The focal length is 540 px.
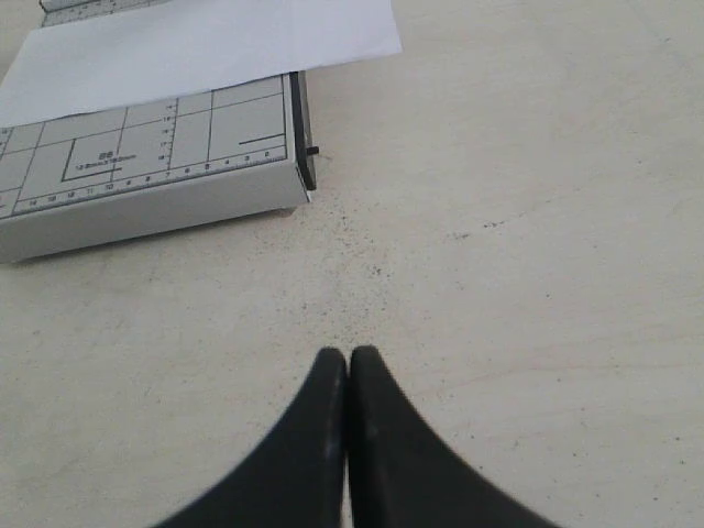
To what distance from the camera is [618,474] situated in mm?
187

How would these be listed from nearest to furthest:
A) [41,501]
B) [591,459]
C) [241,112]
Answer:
[591,459] → [41,501] → [241,112]

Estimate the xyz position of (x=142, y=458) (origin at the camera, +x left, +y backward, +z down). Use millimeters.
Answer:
(85, -223, 88)

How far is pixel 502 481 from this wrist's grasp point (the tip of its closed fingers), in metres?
0.104

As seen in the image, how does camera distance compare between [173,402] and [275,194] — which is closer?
[173,402]

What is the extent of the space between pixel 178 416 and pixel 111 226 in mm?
107

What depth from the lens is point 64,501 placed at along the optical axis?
219 millimetres

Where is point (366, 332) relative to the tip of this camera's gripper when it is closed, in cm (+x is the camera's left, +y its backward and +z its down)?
(-0.8, -11.6, 0.8)

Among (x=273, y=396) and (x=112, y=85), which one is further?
(x=112, y=85)

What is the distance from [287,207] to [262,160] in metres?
0.037

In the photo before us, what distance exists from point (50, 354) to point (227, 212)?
0.107m

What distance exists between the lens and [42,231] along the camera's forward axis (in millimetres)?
276

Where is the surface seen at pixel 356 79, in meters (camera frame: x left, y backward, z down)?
(-0.004, -0.341, -0.102)

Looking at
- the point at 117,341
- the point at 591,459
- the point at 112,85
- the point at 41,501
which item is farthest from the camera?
the point at 112,85

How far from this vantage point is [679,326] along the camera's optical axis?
8.38 inches

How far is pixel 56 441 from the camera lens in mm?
235

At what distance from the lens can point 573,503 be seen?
184 mm

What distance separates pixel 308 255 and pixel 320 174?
0.179ft

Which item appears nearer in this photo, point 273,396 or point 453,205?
point 273,396

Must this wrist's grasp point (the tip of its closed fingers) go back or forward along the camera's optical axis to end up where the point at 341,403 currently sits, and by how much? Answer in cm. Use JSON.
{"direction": "back", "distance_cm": 2.8}

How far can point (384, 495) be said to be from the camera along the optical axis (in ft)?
0.215

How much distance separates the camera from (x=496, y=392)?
211mm

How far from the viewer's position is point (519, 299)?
23.2cm

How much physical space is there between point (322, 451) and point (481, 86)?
27.9cm

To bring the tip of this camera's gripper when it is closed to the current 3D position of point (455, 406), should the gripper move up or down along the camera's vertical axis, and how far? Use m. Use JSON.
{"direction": "down", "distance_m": 0.032}

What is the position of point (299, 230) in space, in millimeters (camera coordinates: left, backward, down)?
(26, -278, -6)

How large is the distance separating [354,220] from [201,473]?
0.437 feet
